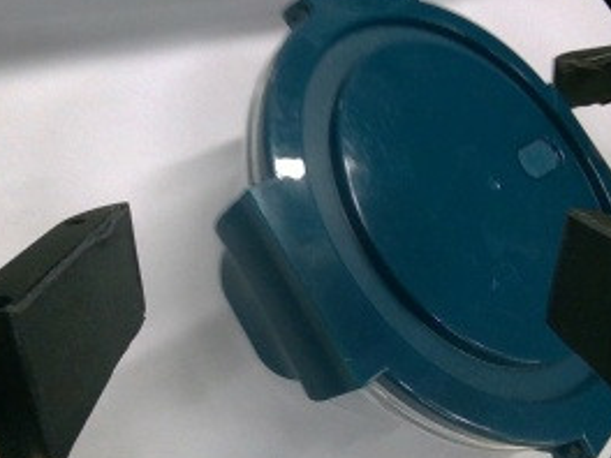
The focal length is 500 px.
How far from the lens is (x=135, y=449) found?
0.463 feet

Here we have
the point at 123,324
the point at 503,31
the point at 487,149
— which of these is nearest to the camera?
the point at 123,324

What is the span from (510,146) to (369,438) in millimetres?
112

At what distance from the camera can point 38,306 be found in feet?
0.225

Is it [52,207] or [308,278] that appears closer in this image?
[308,278]

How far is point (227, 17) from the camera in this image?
229mm

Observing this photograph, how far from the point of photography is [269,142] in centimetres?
11.8

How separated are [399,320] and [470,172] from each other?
5.7 cm

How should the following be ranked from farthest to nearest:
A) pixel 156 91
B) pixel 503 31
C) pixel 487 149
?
pixel 503 31 > pixel 156 91 > pixel 487 149

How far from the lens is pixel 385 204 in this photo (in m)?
0.126

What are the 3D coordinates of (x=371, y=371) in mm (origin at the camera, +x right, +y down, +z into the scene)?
(14, 30, 105)

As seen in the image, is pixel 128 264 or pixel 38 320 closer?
pixel 38 320

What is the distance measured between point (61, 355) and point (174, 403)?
0.281 ft

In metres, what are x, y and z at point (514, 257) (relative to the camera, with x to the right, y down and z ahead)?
(0.060, 0.008, 0.142)

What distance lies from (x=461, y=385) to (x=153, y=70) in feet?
0.526

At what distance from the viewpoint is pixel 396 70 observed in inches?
5.91

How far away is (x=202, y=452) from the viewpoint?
0.490ft

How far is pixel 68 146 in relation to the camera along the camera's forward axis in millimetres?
169

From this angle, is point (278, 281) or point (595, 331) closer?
point (595, 331)

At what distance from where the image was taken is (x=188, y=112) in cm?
19.9

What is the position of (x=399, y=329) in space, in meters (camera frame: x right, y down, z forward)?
(0.021, 0.023, 0.113)

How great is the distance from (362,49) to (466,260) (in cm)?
6.8

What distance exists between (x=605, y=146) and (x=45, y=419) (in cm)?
39.1
